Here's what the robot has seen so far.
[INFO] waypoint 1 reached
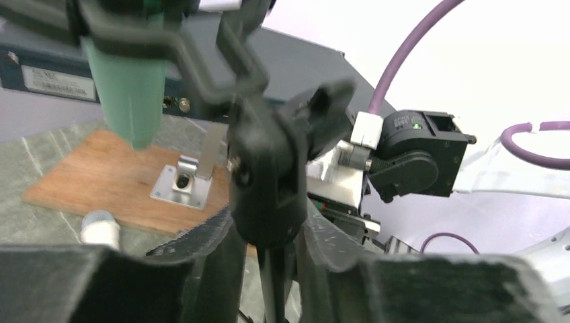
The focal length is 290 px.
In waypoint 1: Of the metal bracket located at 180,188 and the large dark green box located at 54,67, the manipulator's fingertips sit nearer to the large dark green box.
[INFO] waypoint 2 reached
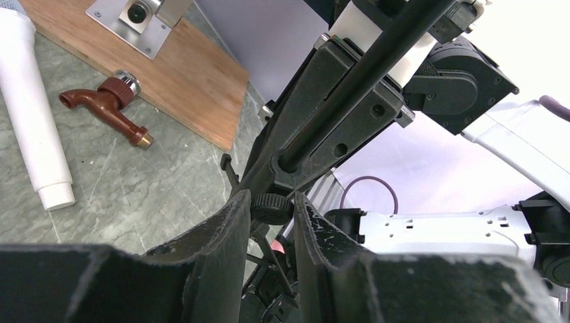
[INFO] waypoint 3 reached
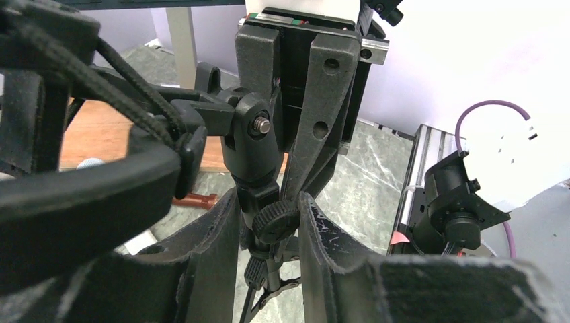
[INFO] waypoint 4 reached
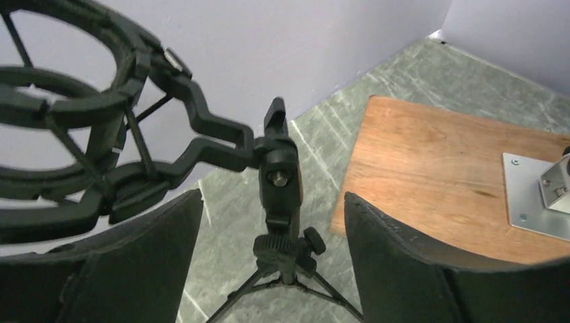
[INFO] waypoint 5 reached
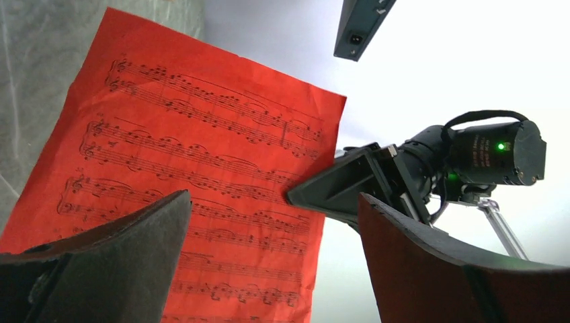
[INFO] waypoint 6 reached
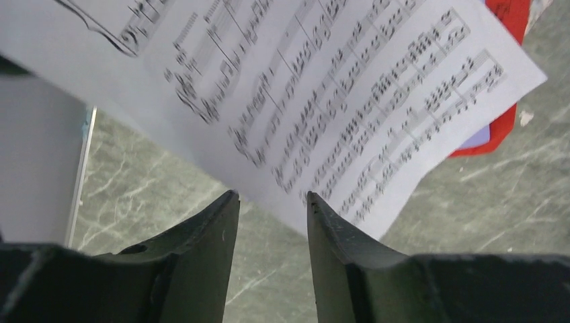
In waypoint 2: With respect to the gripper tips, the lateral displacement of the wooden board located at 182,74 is 7in to the left.
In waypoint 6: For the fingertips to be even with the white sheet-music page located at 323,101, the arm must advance 3in.
